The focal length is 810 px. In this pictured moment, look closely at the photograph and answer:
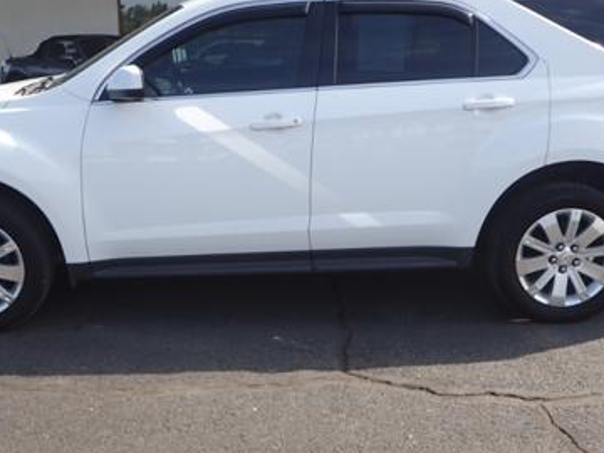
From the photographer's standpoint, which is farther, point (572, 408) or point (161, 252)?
point (161, 252)

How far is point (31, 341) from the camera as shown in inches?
173

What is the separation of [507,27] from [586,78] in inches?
20.2

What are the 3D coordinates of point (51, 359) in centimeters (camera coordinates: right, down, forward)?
(-131, 70, 417)

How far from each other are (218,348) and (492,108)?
1.97m

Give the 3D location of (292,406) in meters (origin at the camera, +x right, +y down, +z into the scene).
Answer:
(-0.04, 0.82, 3.65)

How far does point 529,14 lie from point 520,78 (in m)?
0.38

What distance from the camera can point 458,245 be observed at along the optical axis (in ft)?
14.9

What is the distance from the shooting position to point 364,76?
447cm

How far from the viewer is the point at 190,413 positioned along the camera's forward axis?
11.8ft

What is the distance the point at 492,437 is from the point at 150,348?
6.18 ft

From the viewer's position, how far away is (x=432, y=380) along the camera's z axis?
392 cm

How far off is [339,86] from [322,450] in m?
2.04

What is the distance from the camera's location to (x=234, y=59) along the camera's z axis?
446 cm

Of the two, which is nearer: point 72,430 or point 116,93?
point 72,430

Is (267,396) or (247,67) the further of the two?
(247,67)

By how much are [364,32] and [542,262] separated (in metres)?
1.63

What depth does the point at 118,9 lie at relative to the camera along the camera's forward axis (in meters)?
18.3

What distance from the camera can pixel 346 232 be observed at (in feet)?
14.7

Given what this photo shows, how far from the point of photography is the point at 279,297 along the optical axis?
16.8 feet

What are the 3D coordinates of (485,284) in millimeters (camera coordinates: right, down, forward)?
(1063, 337, 4707)
